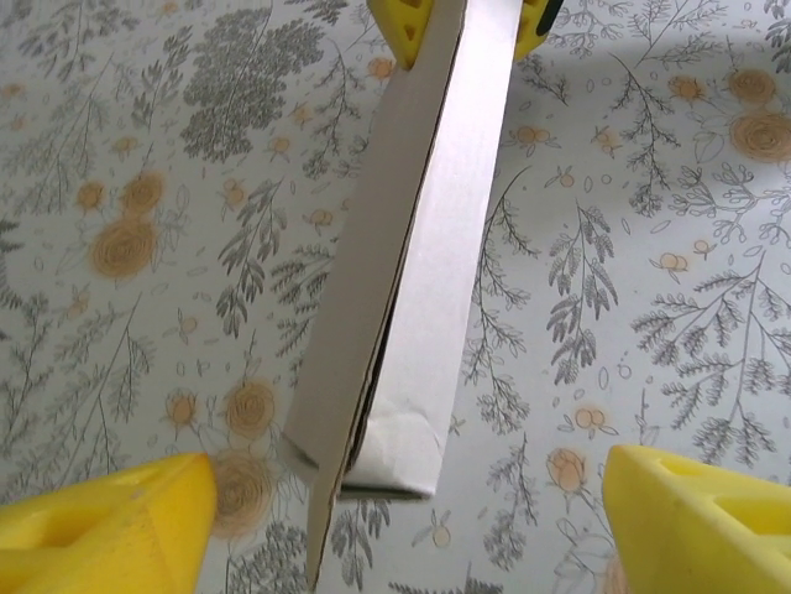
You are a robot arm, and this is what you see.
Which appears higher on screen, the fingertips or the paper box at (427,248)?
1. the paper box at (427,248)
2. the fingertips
1. the paper box at (427,248)
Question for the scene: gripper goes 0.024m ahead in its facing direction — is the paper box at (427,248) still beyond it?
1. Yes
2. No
1. Yes
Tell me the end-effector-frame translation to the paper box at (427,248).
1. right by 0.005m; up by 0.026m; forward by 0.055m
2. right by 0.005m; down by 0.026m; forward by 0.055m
1. right by 0.005m; up by 0.026m; forward by 0.055m
